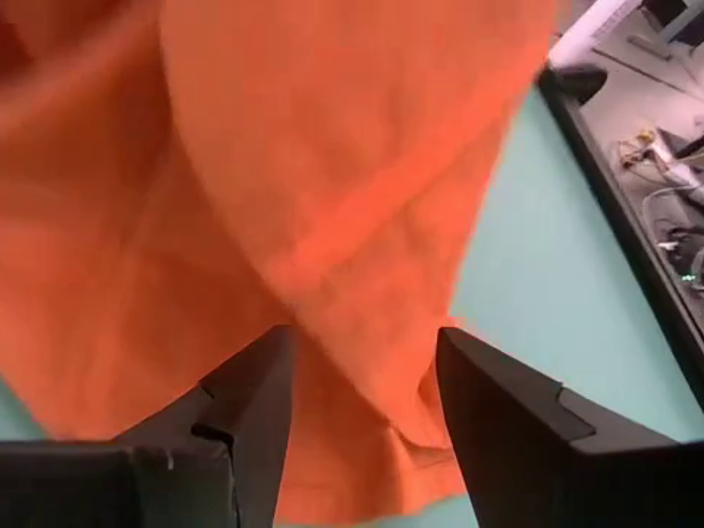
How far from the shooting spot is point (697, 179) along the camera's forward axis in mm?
2606

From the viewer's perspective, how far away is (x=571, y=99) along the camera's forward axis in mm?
447

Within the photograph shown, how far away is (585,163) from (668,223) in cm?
237.7

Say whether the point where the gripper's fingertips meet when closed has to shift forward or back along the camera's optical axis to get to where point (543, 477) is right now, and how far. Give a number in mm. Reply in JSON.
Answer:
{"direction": "back", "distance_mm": 44}

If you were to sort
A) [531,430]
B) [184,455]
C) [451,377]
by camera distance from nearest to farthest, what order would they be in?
[184,455] < [531,430] < [451,377]

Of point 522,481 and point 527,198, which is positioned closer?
point 522,481

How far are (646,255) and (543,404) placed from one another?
35.7cm

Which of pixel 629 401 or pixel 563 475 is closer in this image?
pixel 563 475

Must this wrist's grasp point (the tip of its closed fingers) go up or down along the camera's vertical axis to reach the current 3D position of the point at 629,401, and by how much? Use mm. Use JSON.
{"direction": "down", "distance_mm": 65}

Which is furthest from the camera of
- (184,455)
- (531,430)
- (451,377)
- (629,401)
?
(629,401)

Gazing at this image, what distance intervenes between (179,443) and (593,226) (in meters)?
0.399

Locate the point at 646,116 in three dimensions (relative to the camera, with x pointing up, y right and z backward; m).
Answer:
(0.898, 1.782, -3.007)

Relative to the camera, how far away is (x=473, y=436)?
8.7 cm

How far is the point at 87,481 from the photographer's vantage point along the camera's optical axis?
0.108 feet

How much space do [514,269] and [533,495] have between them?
264mm

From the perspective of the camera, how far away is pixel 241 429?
63 millimetres

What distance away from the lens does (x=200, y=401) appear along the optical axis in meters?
0.067

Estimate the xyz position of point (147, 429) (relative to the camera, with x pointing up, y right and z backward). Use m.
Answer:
(-0.022, -0.027, -0.060)

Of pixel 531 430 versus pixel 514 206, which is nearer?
pixel 531 430

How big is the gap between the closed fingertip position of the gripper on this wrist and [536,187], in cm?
31.6

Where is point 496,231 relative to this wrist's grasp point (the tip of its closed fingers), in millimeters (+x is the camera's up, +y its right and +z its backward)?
(41, 94, -218)

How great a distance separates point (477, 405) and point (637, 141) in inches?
124.47

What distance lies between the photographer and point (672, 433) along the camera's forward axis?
30.1 centimetres

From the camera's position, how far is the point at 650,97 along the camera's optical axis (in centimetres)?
322.3

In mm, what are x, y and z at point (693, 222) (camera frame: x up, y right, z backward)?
(206, 1671, -2444)

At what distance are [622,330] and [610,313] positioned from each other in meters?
0.014

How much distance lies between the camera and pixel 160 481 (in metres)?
0.040
